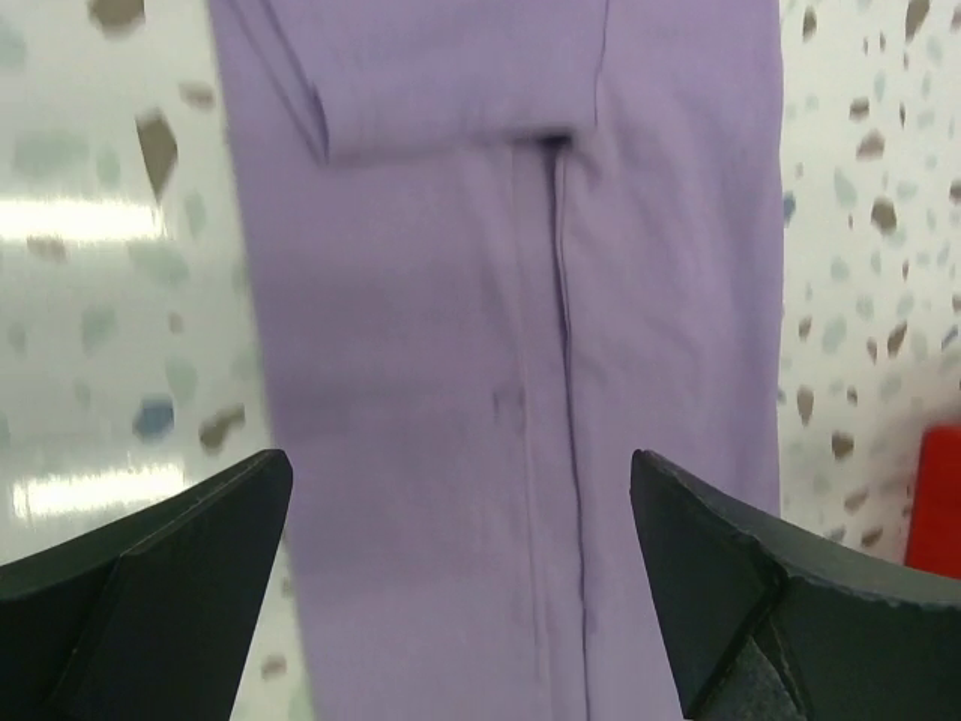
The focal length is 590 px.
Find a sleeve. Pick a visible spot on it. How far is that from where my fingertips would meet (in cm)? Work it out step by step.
Where the fingertips would meet: pixel (457, 462), depth ≈ 14.8 cm
Sleeve: pixel (401, 75), depth ≈ 21.5 cm
Forward = object depth − fingertip depth = 21.5 − 14.8 = 6.7 cm
Right of the fingertips ≈ -2.5 cm
Down from the fingertips ≈ -13.2 cm
Straight-line distance = √(forward² + right² + down²) = √(6.7² + (-2.5)² + (-13.2)²) = 15.0 cm
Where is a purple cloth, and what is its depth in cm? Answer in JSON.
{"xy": [491, 319], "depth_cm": 24.2}
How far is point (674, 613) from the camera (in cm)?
11.4
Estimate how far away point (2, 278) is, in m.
0.183
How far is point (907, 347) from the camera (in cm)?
33.5
